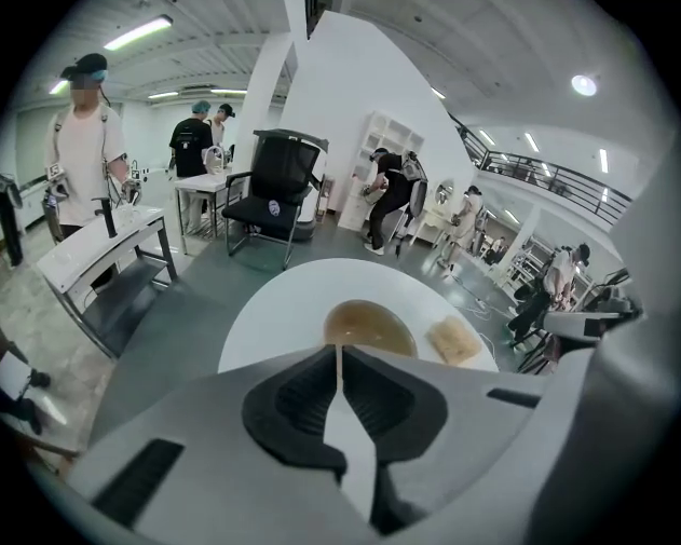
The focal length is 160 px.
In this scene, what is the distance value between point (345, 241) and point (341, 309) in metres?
2.060

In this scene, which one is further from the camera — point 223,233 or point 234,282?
point 223,233

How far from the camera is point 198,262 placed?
1.051m

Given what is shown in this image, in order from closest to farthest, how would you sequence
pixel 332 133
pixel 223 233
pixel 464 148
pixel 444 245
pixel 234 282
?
pixel 234 282
pixel 223 233
pixel 332 133
pixel 464 148
pixel 444 245

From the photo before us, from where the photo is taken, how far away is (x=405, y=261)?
2353 millimetres

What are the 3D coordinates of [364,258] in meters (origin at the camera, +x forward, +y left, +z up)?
(1.965, -0.291, 0.172)

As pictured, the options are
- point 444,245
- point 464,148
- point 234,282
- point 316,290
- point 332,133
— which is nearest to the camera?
point 316,290

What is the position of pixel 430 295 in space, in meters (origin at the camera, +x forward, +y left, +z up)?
(0.395, -0.236, -0.061)

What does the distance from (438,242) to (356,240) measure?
8.210ft

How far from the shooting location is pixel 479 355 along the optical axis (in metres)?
0.262

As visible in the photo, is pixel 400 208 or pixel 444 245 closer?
pixel 400 208

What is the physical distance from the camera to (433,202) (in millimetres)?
3044

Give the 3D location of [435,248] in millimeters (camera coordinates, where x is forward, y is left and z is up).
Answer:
(3645, -2346, 579)

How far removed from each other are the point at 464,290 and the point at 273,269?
280.0 centimetres

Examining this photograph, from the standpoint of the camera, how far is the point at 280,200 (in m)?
1.262

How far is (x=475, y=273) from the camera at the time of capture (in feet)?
10.788

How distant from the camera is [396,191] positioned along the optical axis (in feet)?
6.015

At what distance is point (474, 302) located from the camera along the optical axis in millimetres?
2091

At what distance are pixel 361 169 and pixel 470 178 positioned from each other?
2.701 m

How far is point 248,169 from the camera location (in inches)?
60.15

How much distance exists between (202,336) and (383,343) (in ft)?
3.219

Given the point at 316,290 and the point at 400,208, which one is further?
the point at 400,208

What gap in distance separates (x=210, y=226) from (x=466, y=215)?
382.4cm
